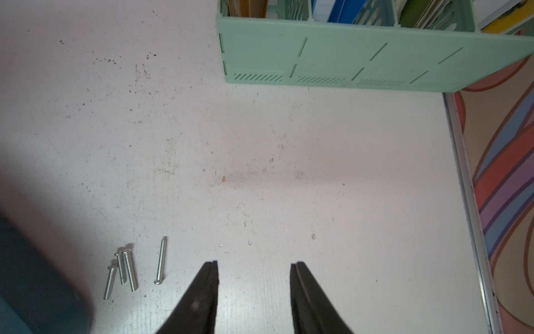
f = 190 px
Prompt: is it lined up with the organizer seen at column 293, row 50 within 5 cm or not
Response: Nope.

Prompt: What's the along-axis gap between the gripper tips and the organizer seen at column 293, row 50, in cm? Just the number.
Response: 16.1

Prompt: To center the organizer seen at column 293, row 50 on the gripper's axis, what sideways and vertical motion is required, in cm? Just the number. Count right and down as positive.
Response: [3.5, -10.2]

